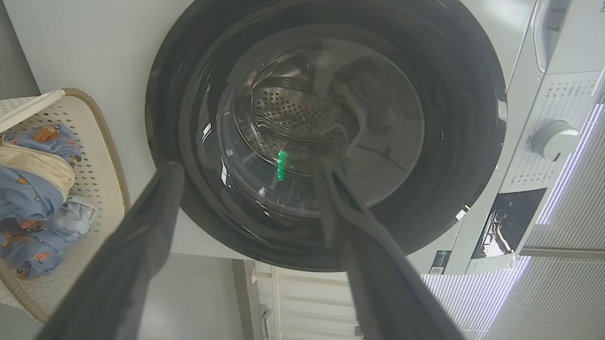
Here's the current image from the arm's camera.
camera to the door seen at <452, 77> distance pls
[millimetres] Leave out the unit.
394
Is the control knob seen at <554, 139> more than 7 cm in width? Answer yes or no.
no
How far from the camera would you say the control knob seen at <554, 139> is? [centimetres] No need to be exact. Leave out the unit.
43
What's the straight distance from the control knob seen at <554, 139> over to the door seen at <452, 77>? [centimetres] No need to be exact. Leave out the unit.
18
